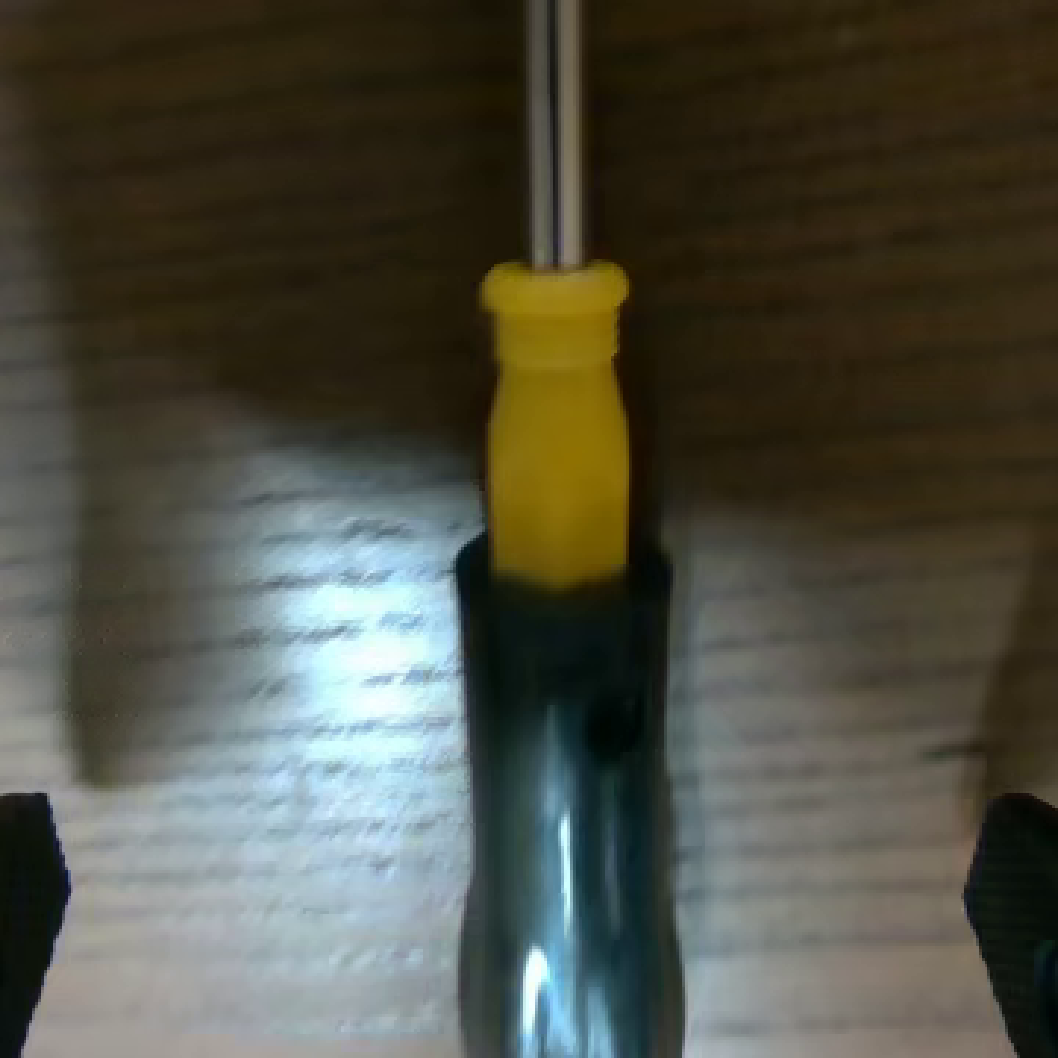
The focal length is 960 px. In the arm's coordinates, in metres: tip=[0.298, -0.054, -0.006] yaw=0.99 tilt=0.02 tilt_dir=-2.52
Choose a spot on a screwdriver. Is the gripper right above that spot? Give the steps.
Screwdriver: pixel (565, 577)
Where the gripper would land: (506, 875)
Gap right in the image ≈ 0.005 m
Gap up in the image ≈ 0.034 m
Image right, in the arm's axes = (cos(yaw), sin(yaw)) = (cos(0.99), sin(0.99)) = (0.549, 0.836)
Image up, in the arm's axes = (-sin(yaw), cos(yaw)) = (-0.836, 0.549)
Move = gap right × image right + gap up × image up = 0.005 × (0.549, 0.836) + 0.034 × (-0.836, 0.549) = (-0.026, 0.023) m
New position = tip + move = (0.298, -0.054) + (-0.026, 0.023) = (0.272, -0.031) m
Length of the move = √((-0.026)² + 0.023²) = 0.035 m
Lined up (within 0.02 m)? 0.035 ≥ 0.02, so no
